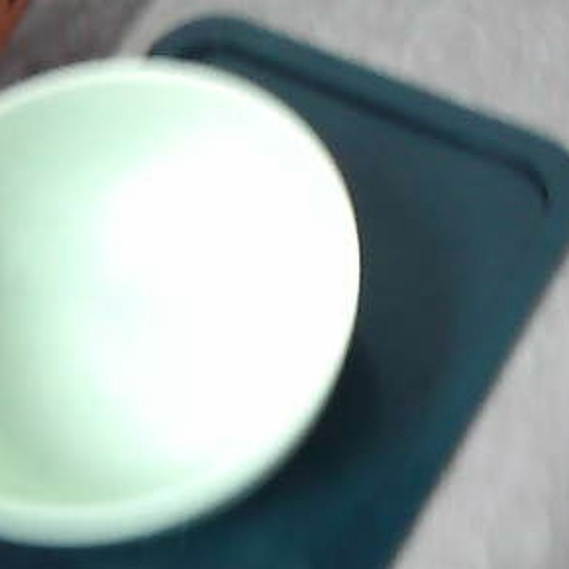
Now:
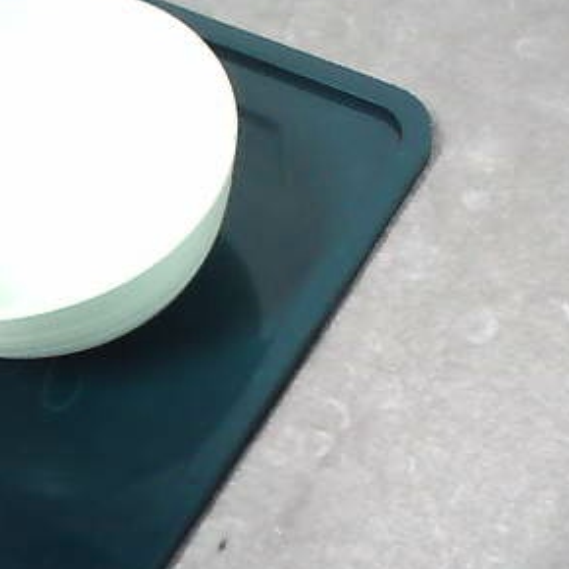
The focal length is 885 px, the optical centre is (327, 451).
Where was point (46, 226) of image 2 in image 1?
[141, 334]
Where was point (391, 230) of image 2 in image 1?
[536, 322]
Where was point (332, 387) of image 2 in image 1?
[469, 531]
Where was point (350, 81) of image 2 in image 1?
[485, 127]
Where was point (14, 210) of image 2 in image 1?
[106, 317]
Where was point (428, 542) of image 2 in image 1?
out of view
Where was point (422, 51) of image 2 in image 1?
out of view
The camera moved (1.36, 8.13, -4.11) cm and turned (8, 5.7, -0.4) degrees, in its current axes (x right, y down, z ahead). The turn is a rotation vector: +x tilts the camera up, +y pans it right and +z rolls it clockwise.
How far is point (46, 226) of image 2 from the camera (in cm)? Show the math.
Same point in image 1: (141, 334)
Lens distortion: small
With the camera's turn undone = (141, 334) rotated by (-8, -5.7, 0.4) degrees = (49, 455)
Shift in y = 455 − 226 = 229 px
Pixels from centre = 455 − 451 = 4 px
Depth = (focal length × move down − pixels from centre × move ahead) ÷ shift = (885 × 8.13 − 4 × (-4.11)) ÷ 229 = (7195.05 − (-16.44)) ÷ 229 = 7211.49 ÷ 229 = 31.5 cm
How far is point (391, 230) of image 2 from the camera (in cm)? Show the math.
Same point in image 1: (536, 322)
Lens distortion: small
With the camera's turn undone = (536, 322) rotated by (-8, -5.7, 0.4) degrees = (444, 449)
Shift in y = 449 − 230 = 219 px
Pixels from centre = 449 − 451 = -2 px
Depth = (focal length × move down − pixels from centre × move ahead) ÷ shift = (885 × 8.13 − (-2) × (-4.11)) ÷ 219 = (7195.05 − 8.22) ÷ 219 = 7186.83 ÷ 219 = 32.8 cm
